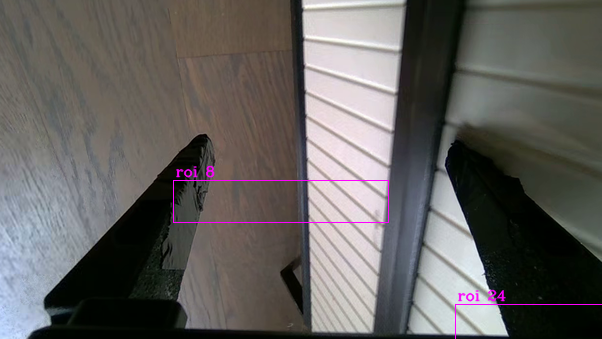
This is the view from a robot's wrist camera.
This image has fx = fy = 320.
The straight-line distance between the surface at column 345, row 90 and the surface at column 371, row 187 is 62 mm.
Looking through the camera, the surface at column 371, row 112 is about 175 mm away.
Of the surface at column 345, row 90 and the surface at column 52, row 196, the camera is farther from the surface at column 52, row 196.
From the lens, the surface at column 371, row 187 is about 192 mm away.
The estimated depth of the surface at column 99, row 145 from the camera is 327 mm.
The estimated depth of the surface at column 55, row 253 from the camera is 349 mm.
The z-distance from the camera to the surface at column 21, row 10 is 263 mm.
